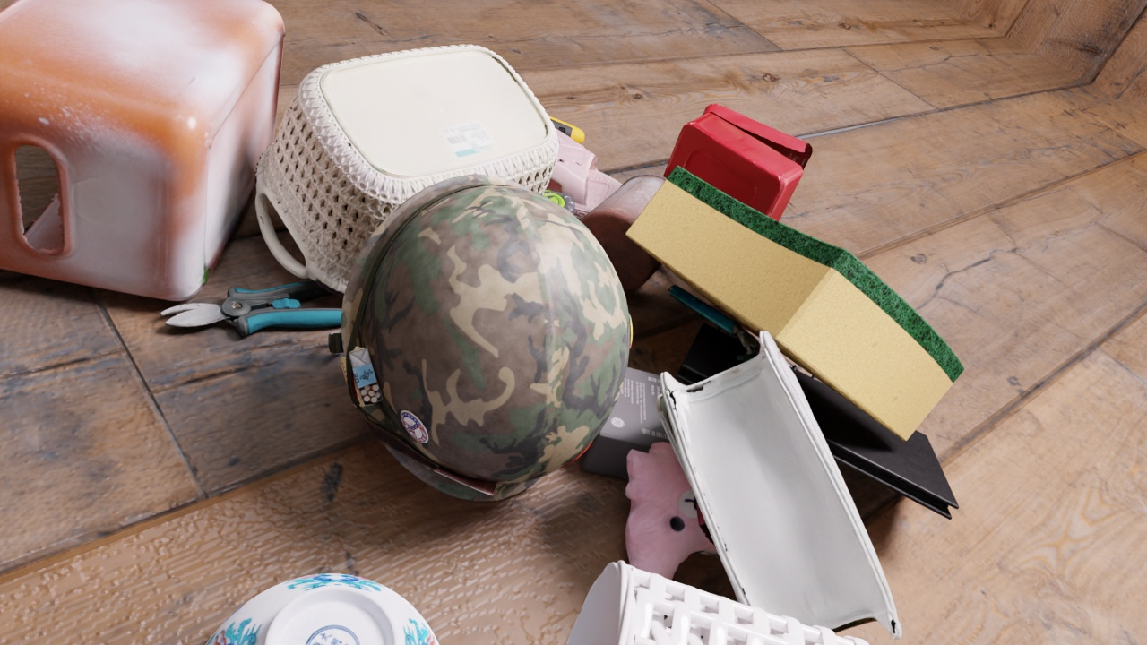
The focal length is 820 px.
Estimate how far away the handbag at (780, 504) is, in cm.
54.7
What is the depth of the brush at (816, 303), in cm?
69.1
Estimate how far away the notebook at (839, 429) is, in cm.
71.1
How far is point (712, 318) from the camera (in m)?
0.75
